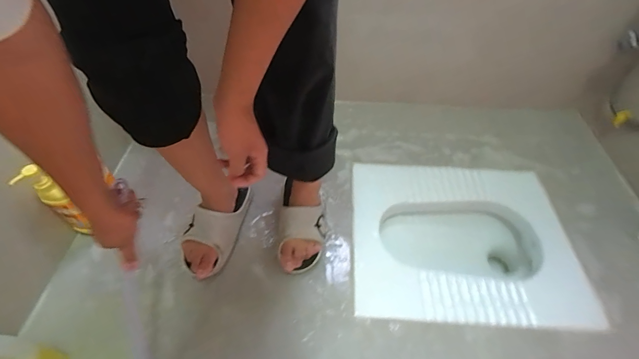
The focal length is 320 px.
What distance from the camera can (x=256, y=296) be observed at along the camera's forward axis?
2.513ft

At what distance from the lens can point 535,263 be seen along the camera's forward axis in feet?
2.863

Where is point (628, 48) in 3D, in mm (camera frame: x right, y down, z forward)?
(881, -373, 907)

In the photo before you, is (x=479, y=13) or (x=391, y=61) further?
(x=391, y=61)

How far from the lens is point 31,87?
0.306 m

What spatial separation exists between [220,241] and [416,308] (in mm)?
486

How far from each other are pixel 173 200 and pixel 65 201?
261mm

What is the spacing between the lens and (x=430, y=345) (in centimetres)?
67.4

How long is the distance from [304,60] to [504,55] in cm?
86.4

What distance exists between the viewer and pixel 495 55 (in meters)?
1.029

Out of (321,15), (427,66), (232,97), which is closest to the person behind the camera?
(232,97)

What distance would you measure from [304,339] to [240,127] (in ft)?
1.636

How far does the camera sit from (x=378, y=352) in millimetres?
678

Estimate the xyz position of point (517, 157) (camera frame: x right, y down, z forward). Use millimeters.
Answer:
(638, -70, 1026)

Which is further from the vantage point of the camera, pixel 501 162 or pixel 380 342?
pixel 501 162

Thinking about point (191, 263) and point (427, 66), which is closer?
point (191, 263)

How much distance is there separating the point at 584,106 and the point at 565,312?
2.342 ft

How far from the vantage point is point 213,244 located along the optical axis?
28.68 inches

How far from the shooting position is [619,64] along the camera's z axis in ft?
3.099

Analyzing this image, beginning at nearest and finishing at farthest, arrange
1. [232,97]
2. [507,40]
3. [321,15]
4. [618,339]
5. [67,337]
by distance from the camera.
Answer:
1. [232,97]
2. [321,15]
3. [67,337]
4. [618,339]
5. [507,40]

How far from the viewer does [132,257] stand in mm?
537

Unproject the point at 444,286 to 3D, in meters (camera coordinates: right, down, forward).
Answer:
(0.307, 0.263, 0.784)

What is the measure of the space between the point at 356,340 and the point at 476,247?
0.554m
